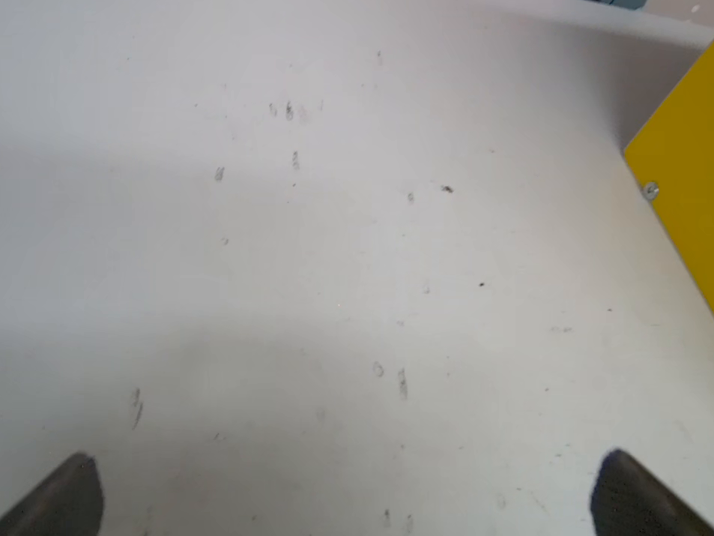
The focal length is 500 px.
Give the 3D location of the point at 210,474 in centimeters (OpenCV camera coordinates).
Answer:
(-4.9, 6.2, 17.8)

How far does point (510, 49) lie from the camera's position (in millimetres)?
377

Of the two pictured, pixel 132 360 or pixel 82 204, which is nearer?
pixel 132 360

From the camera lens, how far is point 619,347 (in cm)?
24.7

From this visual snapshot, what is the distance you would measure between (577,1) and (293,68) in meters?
0.32

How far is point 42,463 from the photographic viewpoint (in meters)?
0.17

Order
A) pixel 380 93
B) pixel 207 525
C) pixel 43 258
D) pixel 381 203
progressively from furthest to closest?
pixel 380 93, pixel 381 203, pixel 43 258, pixel 207 525

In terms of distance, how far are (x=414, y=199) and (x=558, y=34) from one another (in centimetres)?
25.0

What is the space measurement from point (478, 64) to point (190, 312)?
26.5 centimetres

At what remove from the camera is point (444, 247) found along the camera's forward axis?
0.835 ft

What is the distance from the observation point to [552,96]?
353 mm

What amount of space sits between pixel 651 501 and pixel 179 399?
0.490 feet

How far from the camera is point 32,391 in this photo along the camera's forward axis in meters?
0.18

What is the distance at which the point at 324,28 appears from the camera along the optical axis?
13.15 inches

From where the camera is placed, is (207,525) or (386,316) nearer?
(207,525)

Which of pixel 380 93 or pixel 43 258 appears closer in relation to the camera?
pixel 43 258

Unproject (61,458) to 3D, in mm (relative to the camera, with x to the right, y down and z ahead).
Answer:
(-94, 55, 169)

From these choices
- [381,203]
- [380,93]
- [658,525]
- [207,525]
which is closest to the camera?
[658,525]

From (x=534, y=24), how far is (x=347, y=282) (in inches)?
12.28

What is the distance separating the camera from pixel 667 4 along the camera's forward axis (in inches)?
19.29

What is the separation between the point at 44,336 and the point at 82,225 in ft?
0.16

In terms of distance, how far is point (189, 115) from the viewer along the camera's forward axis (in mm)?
260

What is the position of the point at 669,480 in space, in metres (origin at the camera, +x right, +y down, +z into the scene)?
(0.123, 0.076, 0.218)
